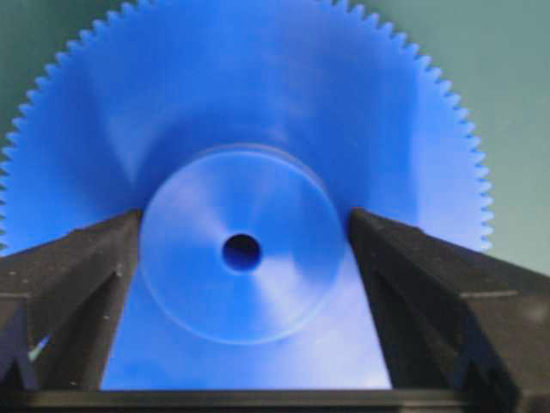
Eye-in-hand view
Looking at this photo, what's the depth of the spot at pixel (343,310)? From the lens, the spot at pixel (343,310) is about 17.7 centimeters away.
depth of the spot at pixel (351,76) Looking through the camera, the spot at pixel (351,76) is about 15.7 centimeters away.
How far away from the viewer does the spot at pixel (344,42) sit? The distance between the lens and the spot at pixel (344,42) is 15.5 centimeters.
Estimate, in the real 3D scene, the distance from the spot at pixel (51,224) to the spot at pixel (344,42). The estimated distance from the spot at pixel (344,42) to the spot at pixel (51,224) is 10.4 centimeters.
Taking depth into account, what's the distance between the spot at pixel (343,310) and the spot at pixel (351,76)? The straight-line distance between the spot at pixel (343,310) and the spot at pixel (351,76) is 7.4 centimeters.
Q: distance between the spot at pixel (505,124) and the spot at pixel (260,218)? Taking depth into account, the spot at pixel (505,124) and the spot at pixel (260,218) are 8.4 centimeters apart.
